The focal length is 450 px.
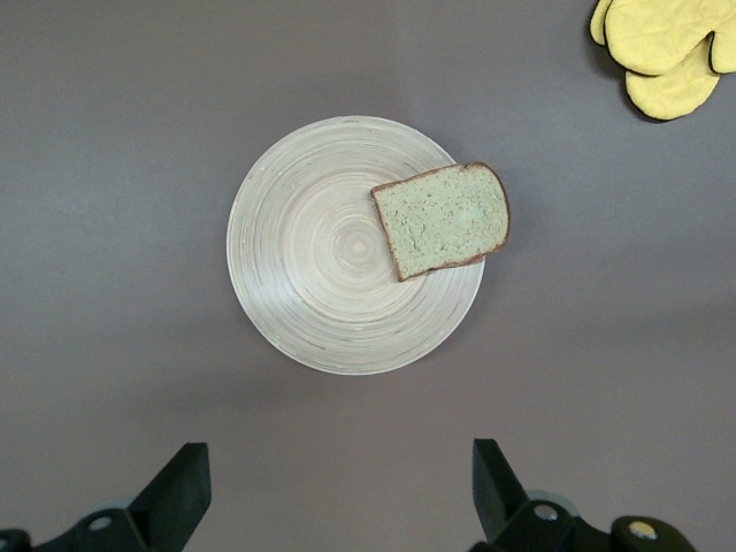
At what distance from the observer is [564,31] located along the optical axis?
515mm

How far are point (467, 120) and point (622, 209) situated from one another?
219 mm

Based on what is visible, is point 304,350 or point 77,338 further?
point 77,338

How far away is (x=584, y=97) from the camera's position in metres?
0.524

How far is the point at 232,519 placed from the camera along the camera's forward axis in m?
0.612

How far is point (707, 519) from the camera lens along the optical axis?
58.5 cm

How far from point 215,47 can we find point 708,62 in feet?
1.870

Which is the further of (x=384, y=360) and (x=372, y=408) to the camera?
(x=372, y=408)

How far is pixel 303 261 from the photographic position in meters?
0.549

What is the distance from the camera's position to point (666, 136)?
1.724 feet

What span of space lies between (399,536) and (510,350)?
0.298m

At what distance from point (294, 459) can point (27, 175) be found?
19.86 inches

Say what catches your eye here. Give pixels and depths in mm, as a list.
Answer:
- plate [311,265]: 551 mm

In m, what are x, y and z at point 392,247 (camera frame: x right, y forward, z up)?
(0.025, 0.528, 0.039)

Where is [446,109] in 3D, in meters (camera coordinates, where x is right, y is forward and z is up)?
(0.091, 0.536, 0.206)

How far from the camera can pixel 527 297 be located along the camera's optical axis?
1.839 ft

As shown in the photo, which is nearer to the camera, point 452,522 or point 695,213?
point 695,213

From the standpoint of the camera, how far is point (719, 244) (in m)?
0.540
